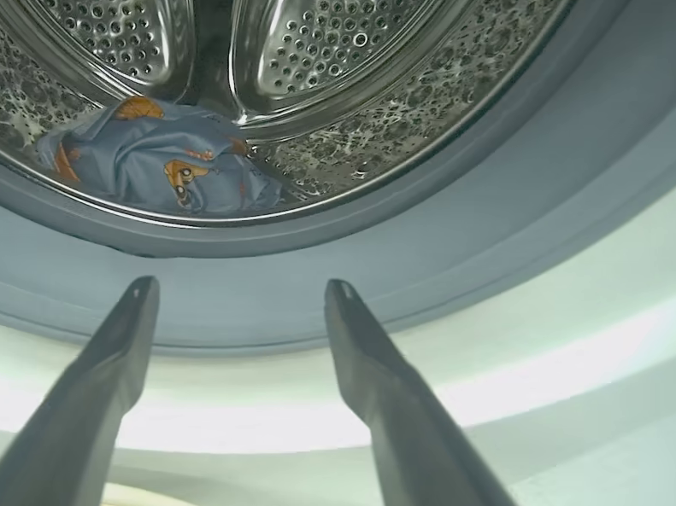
[request] So how far away from us is the surface at (234, 327) in this picture?
A: 40.1cm
B: 20.6cm
[reply] B: 20.6cm
[request] Estimate depth: the surface at (38, 226).
A: 19.8cm
B: 34.0cm
[reply] A: 19.8cm
[request] the camera and the surface at (463, 233) less than 50cm apart?
A: No
B: Yes
[reply] B: Yes
[request] The surface at (299, 236) and the surface at (646, 58): which one is nearer to the camera?
A: the surface at (646, 58)
B: the surface at (299, 236)
[reply] A: the surface at (646, 58)
[request] So how far away from us is the surface at (548, 215) in this picture?
A: 15.9cm
B: 23.8cm
[reply] A: 15.9cm
[request] Could you estimate how far the surface at (180, 232) is from the camera?
A: 52.4cm
B: 111.9cm
C: 24.5cm
[reply] C: 24.5cm
